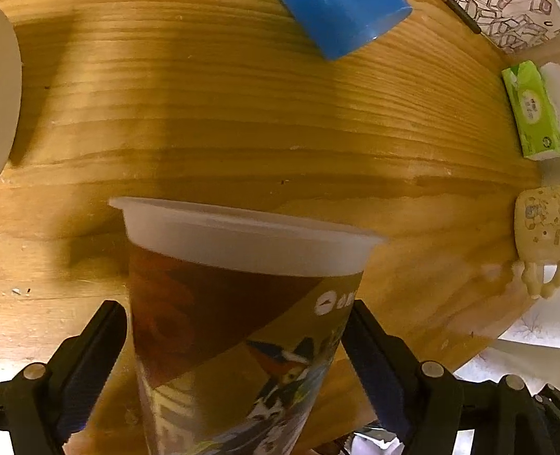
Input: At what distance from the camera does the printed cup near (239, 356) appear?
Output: Around 6 cm
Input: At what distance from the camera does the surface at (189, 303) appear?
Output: Around 6 cm
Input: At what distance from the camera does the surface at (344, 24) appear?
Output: Around 14 cm
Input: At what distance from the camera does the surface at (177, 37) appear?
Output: Around 14 cm
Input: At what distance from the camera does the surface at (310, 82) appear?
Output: Around 17 cm
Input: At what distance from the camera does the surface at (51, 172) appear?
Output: Around 11 cm
